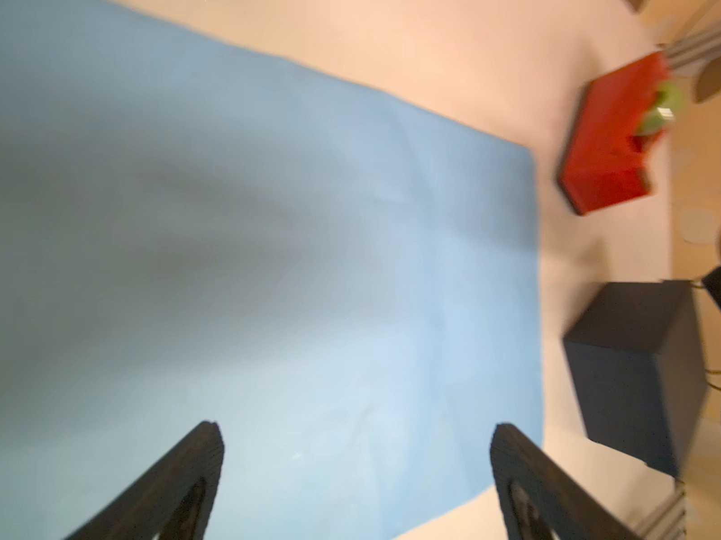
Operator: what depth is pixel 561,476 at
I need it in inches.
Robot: 2.7in
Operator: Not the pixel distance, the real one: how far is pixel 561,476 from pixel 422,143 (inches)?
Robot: 7.9in
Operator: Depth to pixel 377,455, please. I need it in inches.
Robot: 7.6in
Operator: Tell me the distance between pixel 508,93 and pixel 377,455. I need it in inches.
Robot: 12.1in
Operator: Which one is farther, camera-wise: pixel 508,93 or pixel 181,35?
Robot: pixel 508,93
